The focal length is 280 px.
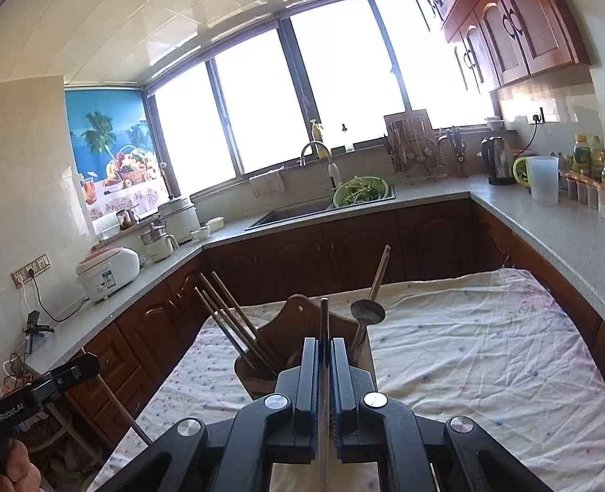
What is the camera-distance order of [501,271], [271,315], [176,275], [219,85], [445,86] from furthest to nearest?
[219,85], [445,86], [176,275], [271,315], [501,271]

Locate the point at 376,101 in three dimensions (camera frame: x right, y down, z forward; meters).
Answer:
(0.480, -0.985, 1.689)

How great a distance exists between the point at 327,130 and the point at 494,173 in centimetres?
112.1

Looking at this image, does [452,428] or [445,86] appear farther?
[445,86]

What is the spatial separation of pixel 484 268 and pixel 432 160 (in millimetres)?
698

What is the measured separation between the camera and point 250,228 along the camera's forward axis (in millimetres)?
1541

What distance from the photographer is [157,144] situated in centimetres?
216.3

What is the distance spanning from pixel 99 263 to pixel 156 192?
119.0 centimetres

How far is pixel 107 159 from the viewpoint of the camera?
1.641 m

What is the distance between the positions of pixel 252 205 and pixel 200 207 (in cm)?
47.6

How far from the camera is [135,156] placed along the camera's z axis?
75.61 inches

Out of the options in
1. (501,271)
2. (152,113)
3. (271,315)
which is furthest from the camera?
(152,113)

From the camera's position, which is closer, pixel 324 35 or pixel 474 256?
pixel 474 256

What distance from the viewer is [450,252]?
1187mm

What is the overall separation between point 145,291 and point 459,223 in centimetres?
143.9

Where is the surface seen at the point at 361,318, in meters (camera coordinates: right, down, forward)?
(0.055, 0.068, 0.256)

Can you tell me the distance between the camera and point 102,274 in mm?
1089

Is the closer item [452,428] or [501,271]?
[452,428]

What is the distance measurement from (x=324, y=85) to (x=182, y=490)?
6.842 ft

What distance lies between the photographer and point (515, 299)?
41.5 centimetres

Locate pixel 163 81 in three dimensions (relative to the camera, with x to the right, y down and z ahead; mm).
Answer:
(-1236, -1474, 1963)

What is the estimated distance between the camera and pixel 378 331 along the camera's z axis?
0.486 metres

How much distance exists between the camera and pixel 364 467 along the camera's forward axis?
24.6 centimetres
